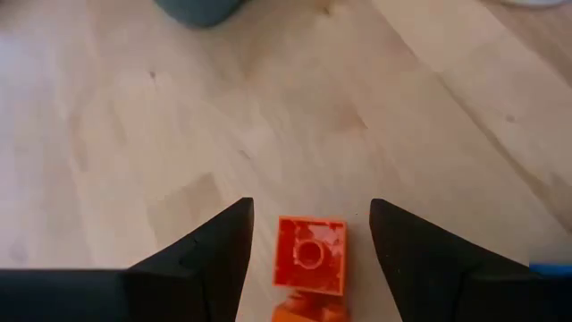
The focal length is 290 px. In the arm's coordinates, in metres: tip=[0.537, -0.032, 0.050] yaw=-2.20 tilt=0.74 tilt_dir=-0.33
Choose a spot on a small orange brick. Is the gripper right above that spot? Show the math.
Small orange brick: at (309, 255)
Going straight down, the gripper lands at: (324, 223)
Gap right in the picture ≈ -0.008 m
Gap up in the picture ≈ -0.013 m
Picture right, in the arm's axes = (cos(yaw), sin(yaw)) = (cos(-2.20), sin(-2.20)) = (-0.589, -0.808)
Picture up, in the arm's axes = (-sin(yaw), cos(yaw)) = (0.808, -0.589)
Move = gap right × picture right + gap up × picture up = -0.008 × (-0.589, -0.808) + (-0.013) × (0.808, -0.589) = (-0.006, 0.014) m
New position = tip + move = (0.537, -0.032) + (-0.006, 0.014) = (0.531, -0.018) m
Length of the move = √((-0.006)² + 0.014²) = 0.015 m
Lined up (within 0.02 m)? 0.015 < 0.02, so yes
